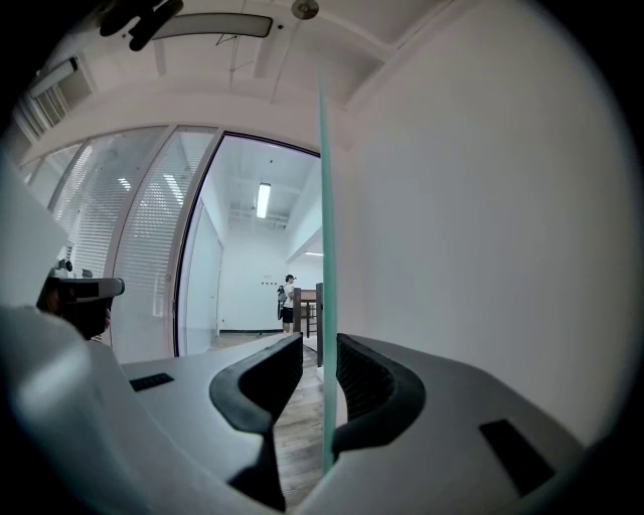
**Tell me the distance between the camera and the spot at pixel x=297, y=308. Answer in meters.**
I'd say 3.18 m.

**Tell me the distance between the camera and the spot at pixel x=240, y=209. Answer in meters.**
I'd say 3.92 m.

**Tell me the distance between the camera and the spot at pixel x=251, y=129. Answer in meters.**
I'd say 0.97 m.

**Tell me the distance between the camera and the spot at pixel x=235, y=303. Answer in meters.**
I'd say 3.71 m.

**Tell me the distance between the camera and the spot at pixel x=252, y=314. Answer in meters.**
I'd say 3.85 m.

**Tell me the distance between the camera and the spot at pixel x=238, y=316. Answer in meters.**
I'd say 3.68 m.

**Would you say the spot at pixel x=297, y=192 lies more than 6 m from where the camera is? (yes/no)**
no

